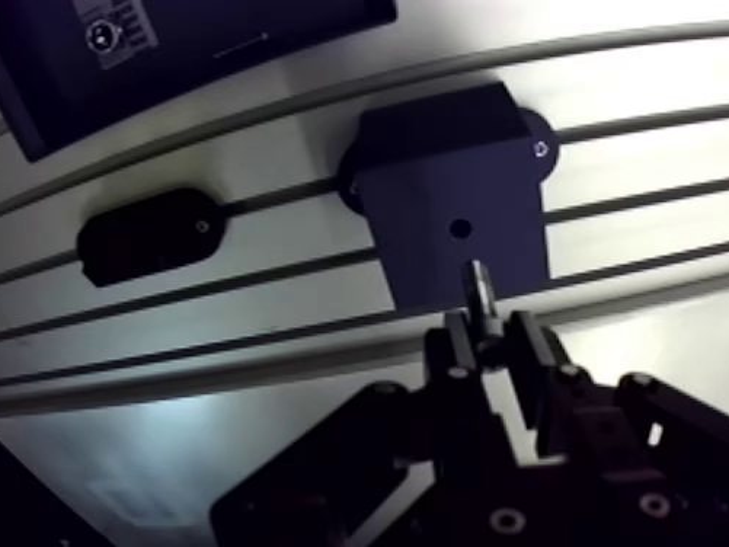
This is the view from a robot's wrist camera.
### Depth comparison between pixel (258,159) and pixel (670,412): which is farther?
pixel (258,159)

### Is the block at pixel (431,162) more distant from the camera than 20 inches?
nope

### How far is the bolt at pixel (477,290) from me, looking through this camera (inches)?
~7.4 inches

### depth from camera for pixel (146,301)
I need it in inches.
~14.4 inches

### Say the depth of pixel (639,269). I need it in inches.
~13.1 inches

